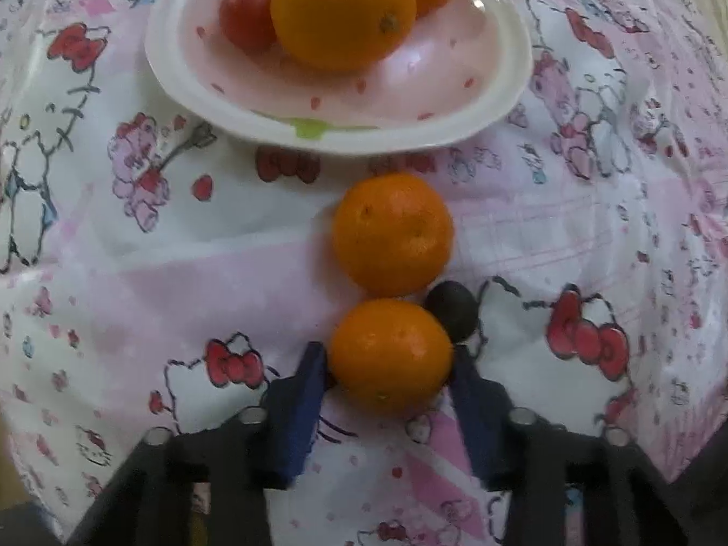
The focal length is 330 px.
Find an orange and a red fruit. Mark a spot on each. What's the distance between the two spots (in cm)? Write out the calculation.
Orange: pixel (391, 222), depth ~ 10.7 cm
Red fruit: pixel (244, 10), depth ~ 10.6 cm
Gap across the image ~ 12.0 cm
Depth gap = 10.7 - 10.6 = 0.1 cm
Distance = sqrt(gap across the image**2 + depth gap**2) = sqrt(12.0**2 + 0.1**2) = 12.0 cm
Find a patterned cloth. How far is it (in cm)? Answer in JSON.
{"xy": [147, 269], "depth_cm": 10.5}
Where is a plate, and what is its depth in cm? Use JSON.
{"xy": [460, 71], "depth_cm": 14.8}
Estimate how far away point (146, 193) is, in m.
0.11
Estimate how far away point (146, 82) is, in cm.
10.5
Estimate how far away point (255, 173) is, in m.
0.12
